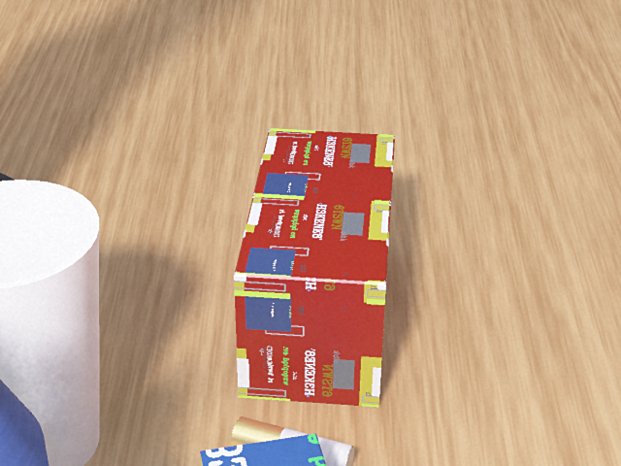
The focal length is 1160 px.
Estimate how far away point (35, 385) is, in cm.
43.6
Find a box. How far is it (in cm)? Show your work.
Location: (315, 269)
Edge pixels: (237, 262), (387, 271)
Apparent size = √((387 - 237)² + (271 - 262)²) = 150 px
Real size ≈ 6.2 cm
Depth = focal length × real size / apparent size = 1160 × 6.2 / 150 = 47.9 cm
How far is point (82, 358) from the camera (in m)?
0.447
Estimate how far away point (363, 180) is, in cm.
53.4
